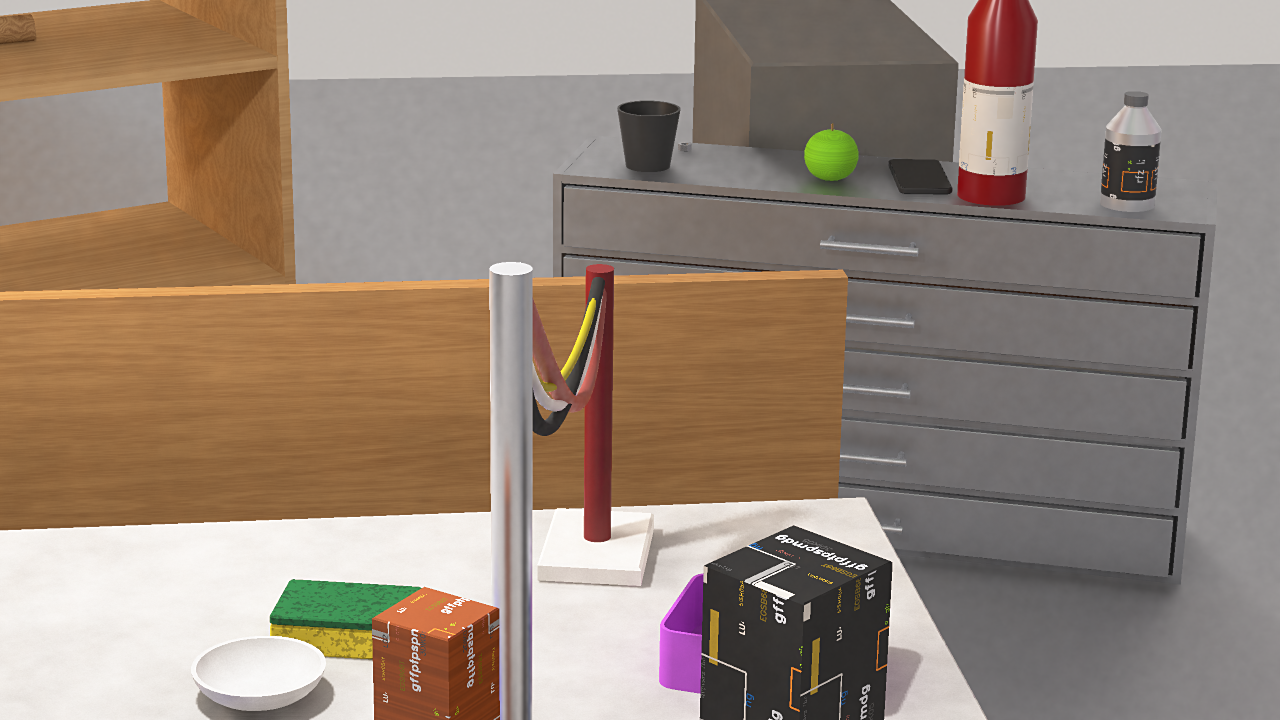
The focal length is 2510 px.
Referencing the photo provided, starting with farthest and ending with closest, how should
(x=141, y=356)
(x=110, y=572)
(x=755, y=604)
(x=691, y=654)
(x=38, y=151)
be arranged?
(x=38, y=151), (x=141, y=356), (x=110, y=572), (x=691, y=654), (x=755, y=604)

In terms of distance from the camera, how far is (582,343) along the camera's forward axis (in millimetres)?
1563

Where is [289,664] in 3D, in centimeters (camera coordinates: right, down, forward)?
(-21.8, 18.9, 156.0)

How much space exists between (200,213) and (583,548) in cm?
97.0

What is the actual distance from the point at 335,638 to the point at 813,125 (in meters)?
2.006

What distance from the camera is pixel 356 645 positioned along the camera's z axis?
1.582 meters

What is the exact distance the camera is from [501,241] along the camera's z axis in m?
4.697

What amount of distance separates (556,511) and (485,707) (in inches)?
22.10

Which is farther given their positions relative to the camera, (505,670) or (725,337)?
(725,337)

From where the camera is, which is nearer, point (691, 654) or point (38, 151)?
point (691, 654)

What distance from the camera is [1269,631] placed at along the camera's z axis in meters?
3.185

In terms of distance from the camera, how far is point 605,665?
158.3 centimetres

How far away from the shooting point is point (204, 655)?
5.063 ft

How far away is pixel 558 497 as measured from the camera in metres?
1.965

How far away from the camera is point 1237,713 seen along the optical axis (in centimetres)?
297.5

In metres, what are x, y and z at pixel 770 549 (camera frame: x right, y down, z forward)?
(0.066, 0.096, 1.275)

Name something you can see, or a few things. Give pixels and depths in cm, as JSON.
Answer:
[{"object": "bowl", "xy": [258, 672], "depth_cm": 155.7}]

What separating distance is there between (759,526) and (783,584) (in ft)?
1.824
